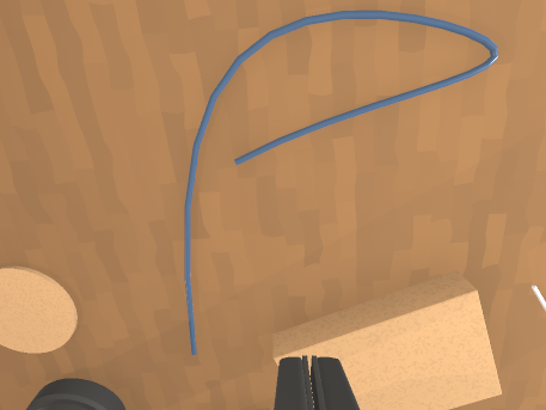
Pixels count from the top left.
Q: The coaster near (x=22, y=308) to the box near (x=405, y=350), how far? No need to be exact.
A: approximately 324mm
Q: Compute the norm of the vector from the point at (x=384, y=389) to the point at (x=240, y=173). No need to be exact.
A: approximately 219mm
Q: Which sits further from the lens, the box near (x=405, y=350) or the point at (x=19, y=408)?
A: the point at (x=19, y=408)
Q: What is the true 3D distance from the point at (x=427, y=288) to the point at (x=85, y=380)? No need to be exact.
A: approximately 324mm
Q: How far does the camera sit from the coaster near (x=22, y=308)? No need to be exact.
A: approximately 284mm
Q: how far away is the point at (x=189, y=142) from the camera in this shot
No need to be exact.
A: approximately 240mm
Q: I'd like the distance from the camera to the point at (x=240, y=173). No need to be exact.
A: approximately 248mm
